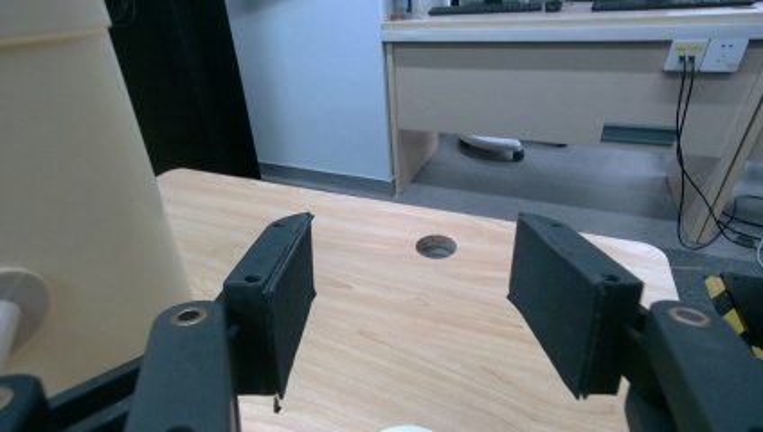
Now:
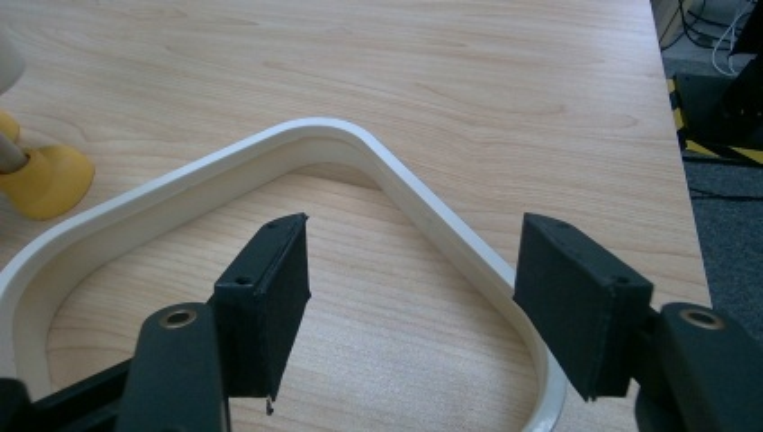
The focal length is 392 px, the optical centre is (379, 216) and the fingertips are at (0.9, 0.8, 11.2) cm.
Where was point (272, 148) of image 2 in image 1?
out of view
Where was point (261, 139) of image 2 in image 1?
out of view
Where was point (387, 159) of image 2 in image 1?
out of view
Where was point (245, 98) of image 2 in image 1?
[345, 368]
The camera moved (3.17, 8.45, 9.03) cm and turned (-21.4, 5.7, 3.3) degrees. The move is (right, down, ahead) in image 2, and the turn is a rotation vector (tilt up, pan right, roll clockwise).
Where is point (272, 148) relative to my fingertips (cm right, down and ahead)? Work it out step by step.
In image 1: out of view, so can't triangulate
Estimated depth ≈ 19.9 cm
Right of the camera = (x − centre x) × depth ÷ focal length = (272 − 379) × 19.9 ÷ 392 = -5.4 cm
Down from the camera = (y − centre y) × depth ÷ focal length = (148 − 216) × 19.9 ÷ 392 = -3.5 cm
From the fingertips = (right, down, depth) − fingertips = (-5.4, -3.5, 19.9) − (0.9, 0.8, 11.2) = (-6.3, -4.3, 8.7) cm
Would closing now pinch that exact spot? no
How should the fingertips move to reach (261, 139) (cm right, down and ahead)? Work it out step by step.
In image 1: out of view, so can't triangulate
Estimated depth ≈ 19.2 cm
Right of the camera = (x − centre x) × depth ÷ focal length = (261 − 379) × 19.2 ÷ 392 = -5.8 cm
Down from the camera = (y − centre y) × depth ÷ focal length = (139 − 216) × 19.2 ÷ 392 = -3.8 cm
From the fingertips = (right, down, depth) − fingertips = (-5.8, -3.8, 19.2) − (0.9, 0.8, 11.2) = (-6.7, -4.6, 8.0) cm
Would closing now pinch that exact spot? no
